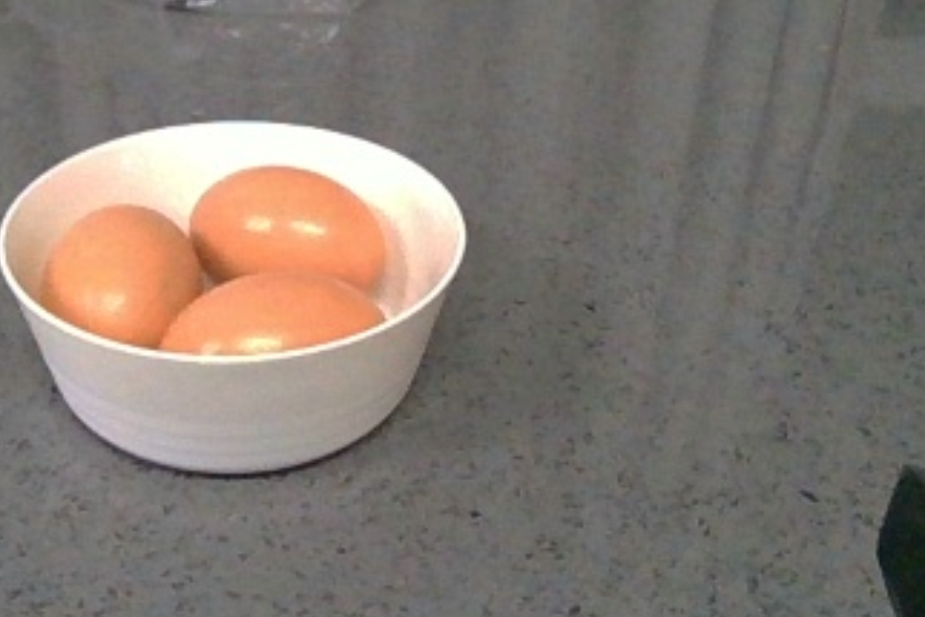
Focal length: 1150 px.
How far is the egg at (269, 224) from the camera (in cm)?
32.5
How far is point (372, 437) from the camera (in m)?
0.293
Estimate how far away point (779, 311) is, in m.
0.347
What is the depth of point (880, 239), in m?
0.385
